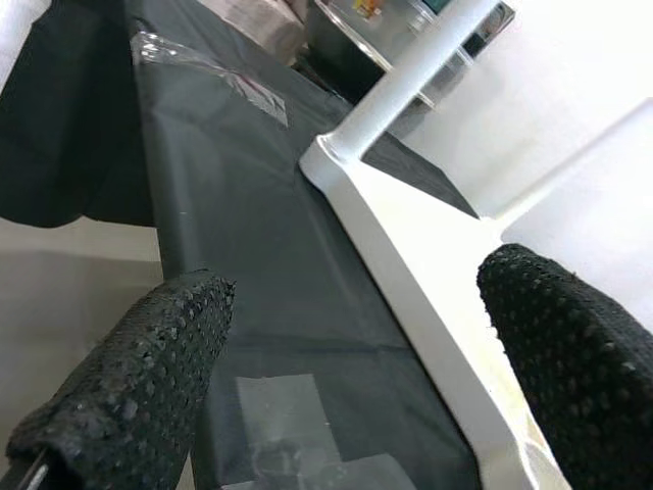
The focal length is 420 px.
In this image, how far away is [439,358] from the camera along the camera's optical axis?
0.345 meters

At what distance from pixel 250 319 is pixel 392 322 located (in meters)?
0.162

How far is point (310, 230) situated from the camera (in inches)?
15.36

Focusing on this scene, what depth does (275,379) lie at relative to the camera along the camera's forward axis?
9.28 inches

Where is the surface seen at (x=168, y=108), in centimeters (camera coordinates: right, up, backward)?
(-13.8, 11.5, -35.1)

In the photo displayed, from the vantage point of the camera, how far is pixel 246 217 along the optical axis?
1.088ft

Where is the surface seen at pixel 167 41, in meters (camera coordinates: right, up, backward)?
(-0.170, 0.211, -0.430)

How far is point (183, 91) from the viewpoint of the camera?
1.275 ft

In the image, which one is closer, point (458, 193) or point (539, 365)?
point (539, 365)

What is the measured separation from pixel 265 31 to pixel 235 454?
1.221 m

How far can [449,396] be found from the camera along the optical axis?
13.21 inches

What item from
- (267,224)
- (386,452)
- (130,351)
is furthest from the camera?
(267,224)

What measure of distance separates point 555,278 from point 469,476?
0.275 metres

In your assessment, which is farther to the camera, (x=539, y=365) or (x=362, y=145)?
(x=362, y=145)

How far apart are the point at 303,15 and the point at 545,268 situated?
47.78 inches

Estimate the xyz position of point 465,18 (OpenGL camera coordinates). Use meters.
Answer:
(0.113, 0.190, -0.349)

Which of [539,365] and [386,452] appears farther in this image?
[386,452]

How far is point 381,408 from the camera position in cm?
28.1

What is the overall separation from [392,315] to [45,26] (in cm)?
61.0

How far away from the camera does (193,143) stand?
1.140 feet

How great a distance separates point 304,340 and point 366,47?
73.2 centimetres

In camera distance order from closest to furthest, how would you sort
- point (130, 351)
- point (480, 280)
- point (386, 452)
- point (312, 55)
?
1. point (130, 351)
2. point (480, 280)
3. point (386, 452)
4. point (312, 55)

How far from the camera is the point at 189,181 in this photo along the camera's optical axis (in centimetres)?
31.0
